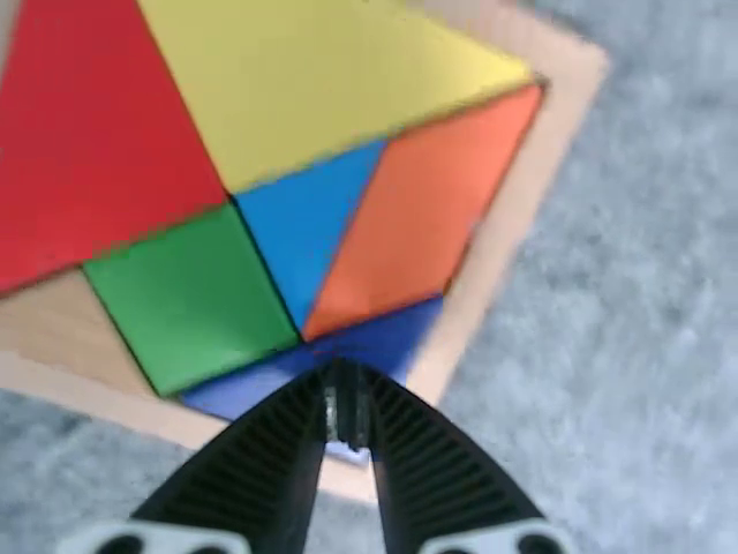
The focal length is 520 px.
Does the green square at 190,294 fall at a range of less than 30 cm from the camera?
Yes.
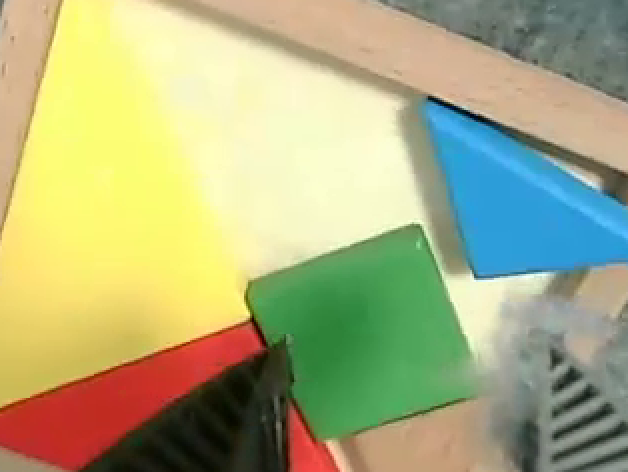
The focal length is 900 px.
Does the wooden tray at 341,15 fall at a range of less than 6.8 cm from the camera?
No.
